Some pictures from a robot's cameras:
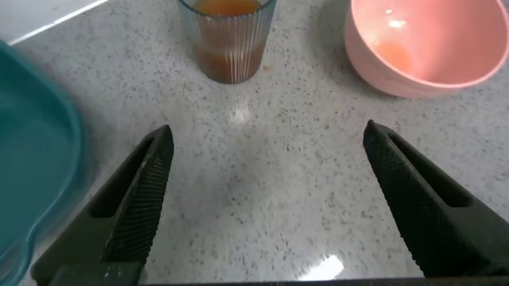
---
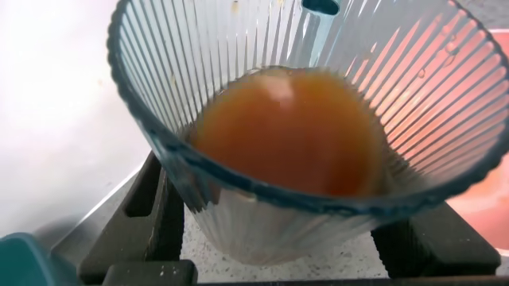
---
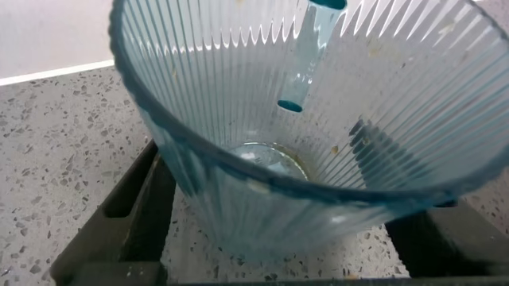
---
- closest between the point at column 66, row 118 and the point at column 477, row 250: The point at column 477, row 250
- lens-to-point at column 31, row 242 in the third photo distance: 12 centimetres
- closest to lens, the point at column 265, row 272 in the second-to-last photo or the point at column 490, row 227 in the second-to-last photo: The point at column 490, row 227 in the second-to-last photo
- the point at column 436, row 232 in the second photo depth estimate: 7 centimetres
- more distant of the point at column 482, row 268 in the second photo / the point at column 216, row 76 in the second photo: The point at column 216, row 76 in the second photo
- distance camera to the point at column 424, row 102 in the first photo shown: 29 centimetres
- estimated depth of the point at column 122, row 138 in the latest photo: 16 centimetres
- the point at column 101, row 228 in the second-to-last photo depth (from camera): 33 centimetres
